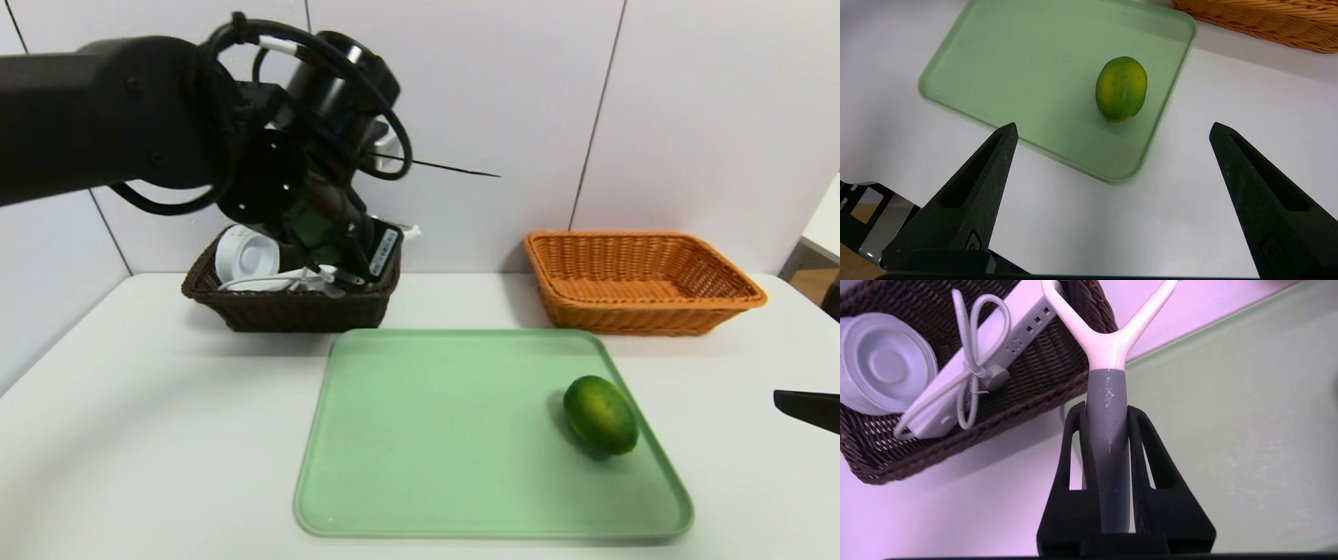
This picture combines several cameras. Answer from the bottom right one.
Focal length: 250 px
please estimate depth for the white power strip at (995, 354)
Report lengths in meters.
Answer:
~0.258 meters.
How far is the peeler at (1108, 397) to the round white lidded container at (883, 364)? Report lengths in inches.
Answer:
~10.4 inches.
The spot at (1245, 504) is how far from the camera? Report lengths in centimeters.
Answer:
~26.9 centimeters.
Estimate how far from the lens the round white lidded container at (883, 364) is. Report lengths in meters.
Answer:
~0.255 meters.
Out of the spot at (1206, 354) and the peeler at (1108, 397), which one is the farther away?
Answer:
The spot at (1206, 354).
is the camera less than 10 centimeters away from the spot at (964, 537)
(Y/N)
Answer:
N.
